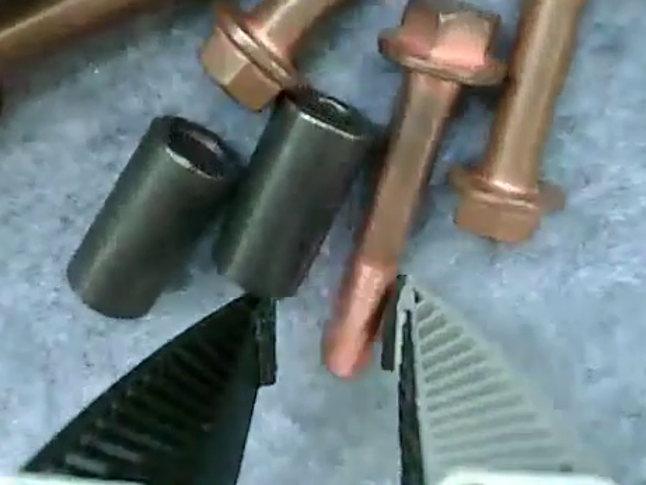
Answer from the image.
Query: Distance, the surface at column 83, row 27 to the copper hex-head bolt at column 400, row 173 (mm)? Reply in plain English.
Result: Close to 57 mm.
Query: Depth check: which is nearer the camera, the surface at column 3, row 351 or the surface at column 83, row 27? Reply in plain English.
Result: That's the surface at column 83, row 27.
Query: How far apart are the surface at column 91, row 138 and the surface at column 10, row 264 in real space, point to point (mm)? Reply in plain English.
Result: It's about 33 mm.
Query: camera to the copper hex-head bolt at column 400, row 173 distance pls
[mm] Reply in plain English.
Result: About 107 mm.
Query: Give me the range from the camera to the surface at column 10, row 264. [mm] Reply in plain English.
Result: Looks like 125 mm.
